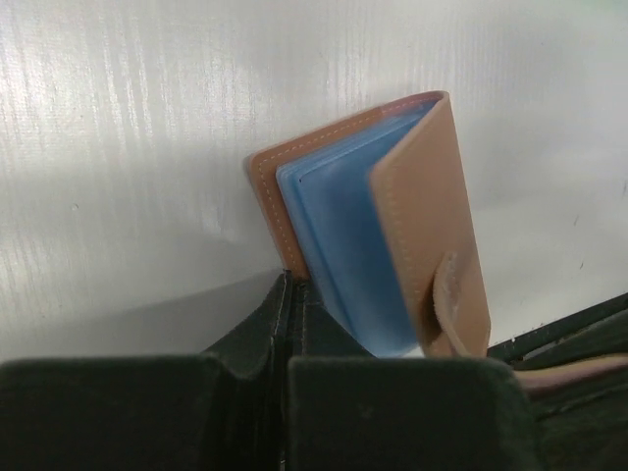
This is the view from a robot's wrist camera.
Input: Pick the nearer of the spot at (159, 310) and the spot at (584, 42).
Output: spot at (159, 310)
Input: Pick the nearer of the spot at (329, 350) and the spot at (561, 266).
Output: spot at (329, 350)
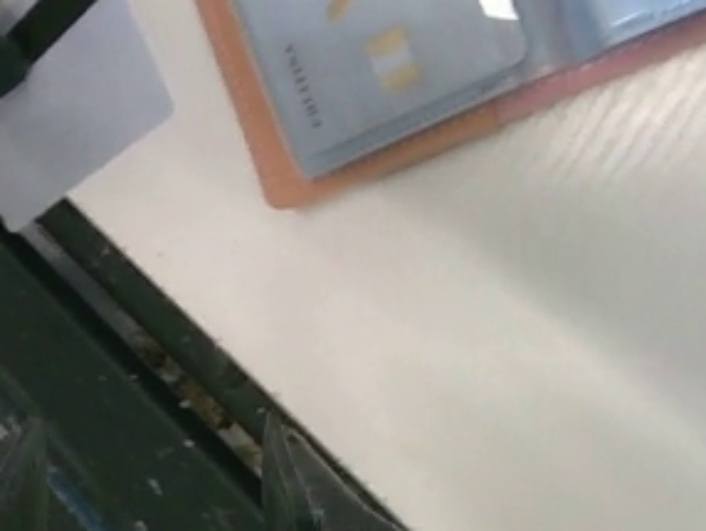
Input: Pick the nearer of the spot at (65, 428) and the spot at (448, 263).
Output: spot at (448, 263)
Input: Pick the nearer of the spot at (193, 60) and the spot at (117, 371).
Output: spot at (193, 60)
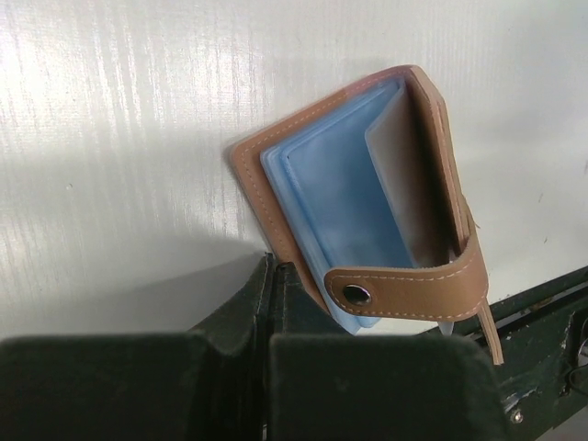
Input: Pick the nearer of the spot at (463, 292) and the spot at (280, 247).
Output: spot at (463, 292)
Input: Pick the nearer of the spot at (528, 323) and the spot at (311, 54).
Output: spot at (311, 54)
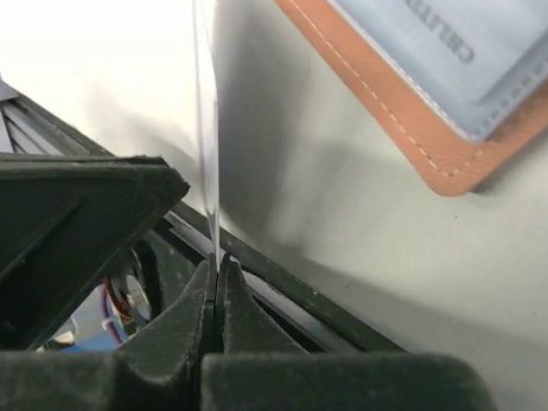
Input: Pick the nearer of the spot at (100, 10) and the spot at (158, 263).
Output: spot at (100, 10)
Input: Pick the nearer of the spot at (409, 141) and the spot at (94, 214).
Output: spot at (409, 141)
